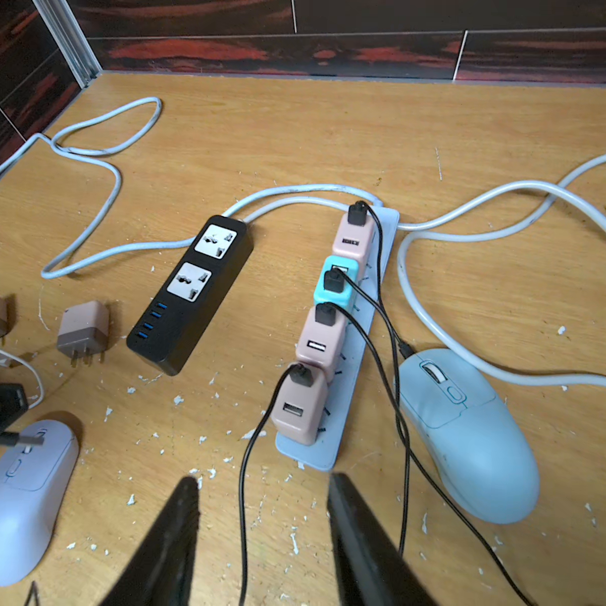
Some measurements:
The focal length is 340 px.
Q1. Forward distance along the gripper's axis, fingertips to the blue mouse @ (466, 436)?
A1. approx. 97 millimetres

Q2. Tell me if the blue mouse @ (466, 436) is further right than the fingers. Answer yes or no.
A2. yes

Q3. Before grasping the power strip @ (312, 454), should you move the gripper right? Answer yes or no.
A3. yes

Q4. How far ahead of your fingertips is the power strip @ (312, 454), counting only the way the gripper faces?
A4. approx. 104 millimetres

